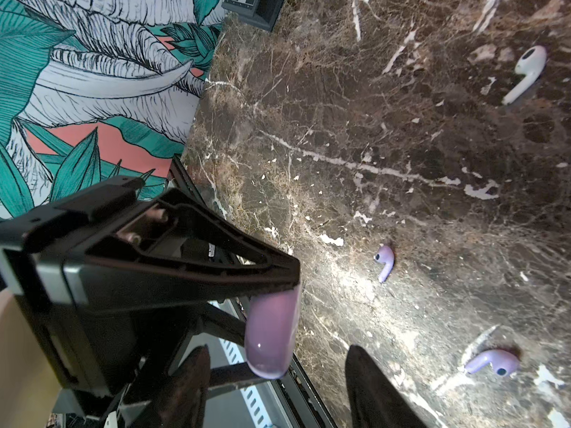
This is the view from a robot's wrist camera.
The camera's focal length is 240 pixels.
<question>camera distance: the white earbud located at column 527, row 72 less than the round lilac charging case located at column 271, row 334? Return a boolean.</question>
<answer>false</answer>
<question>What's the z-distance of the point at column 282, row 158 from the camera? Give it in centimeters.</question>
<answer>roughly 34.6 cm</answer>
<question>Looking at this photo, what's the depth of the point at column 112, row 31? Give it in centimeters.</question>
<answer>roughly 45.5 cm</answer>
<question>Does the point at column 153, row 15 or the point at column 201, row 399 sit farther from the camera?</question>
<answer>the point at column 153, row 15</answer>
